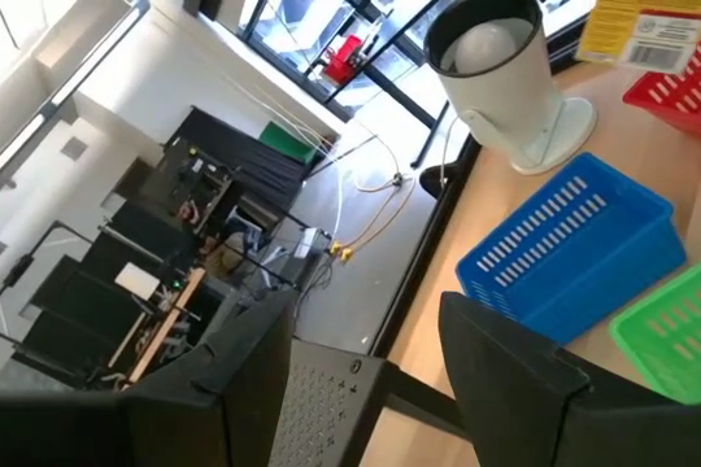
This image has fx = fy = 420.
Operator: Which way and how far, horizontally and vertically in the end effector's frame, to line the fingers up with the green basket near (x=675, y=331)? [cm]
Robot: The in-plane displacement from the gripper axis to the green basket near (x=675, y=331) amounts to 19.4 centimetres to the right and 7.9 centimetres down.
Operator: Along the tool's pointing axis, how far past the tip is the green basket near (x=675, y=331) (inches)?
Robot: Counting only the direction the gripper points, the green basket near (x=675, y=331) is ahead of the jaw tips by 4.5 inches.
